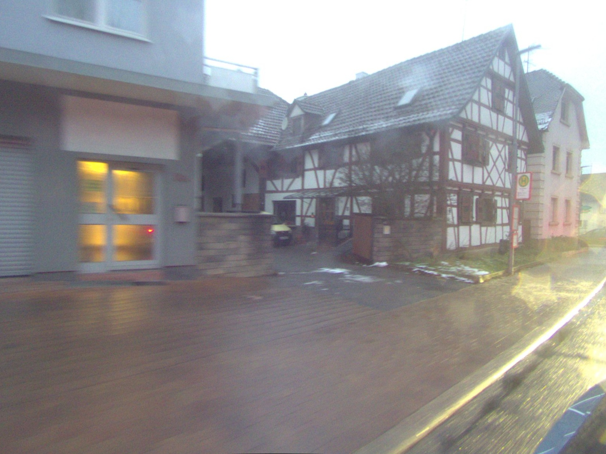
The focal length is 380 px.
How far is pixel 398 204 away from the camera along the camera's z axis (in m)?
12.9

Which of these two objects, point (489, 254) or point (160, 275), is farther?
point (489, 254)

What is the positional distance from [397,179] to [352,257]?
3327 mm

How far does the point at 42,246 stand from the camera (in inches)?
236

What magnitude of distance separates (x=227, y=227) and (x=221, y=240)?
12.6 inches

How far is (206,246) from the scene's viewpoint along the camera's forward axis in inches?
299

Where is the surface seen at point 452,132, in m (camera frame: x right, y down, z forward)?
(5.17, -3.16, 13.42)

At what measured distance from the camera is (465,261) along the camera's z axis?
11635mm

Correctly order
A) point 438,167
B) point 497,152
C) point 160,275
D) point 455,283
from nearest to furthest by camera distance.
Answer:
point 160,275 → point 455,283 → point 438,167 → point 497,152

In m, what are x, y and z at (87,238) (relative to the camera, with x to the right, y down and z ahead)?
(-3.90, 0.20, 6.55)

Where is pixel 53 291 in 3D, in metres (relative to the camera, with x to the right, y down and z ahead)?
(-3.78, 0.94, 5.47)

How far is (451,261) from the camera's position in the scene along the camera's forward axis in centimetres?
1069

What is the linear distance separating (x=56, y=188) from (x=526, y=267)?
44.1ft

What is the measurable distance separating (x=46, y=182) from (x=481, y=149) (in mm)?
13721

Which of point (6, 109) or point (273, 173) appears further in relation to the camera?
point (273, 173)

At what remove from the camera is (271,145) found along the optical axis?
67.2 ft

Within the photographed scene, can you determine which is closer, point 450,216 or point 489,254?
point 450,216

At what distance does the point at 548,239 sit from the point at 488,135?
795 cm

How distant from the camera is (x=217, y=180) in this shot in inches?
993

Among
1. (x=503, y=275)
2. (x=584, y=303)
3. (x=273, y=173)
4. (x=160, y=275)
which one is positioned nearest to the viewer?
(x=160, y=275)

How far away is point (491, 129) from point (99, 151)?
1430cm

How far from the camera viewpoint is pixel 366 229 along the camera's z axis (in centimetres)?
1240

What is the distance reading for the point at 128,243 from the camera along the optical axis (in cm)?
692
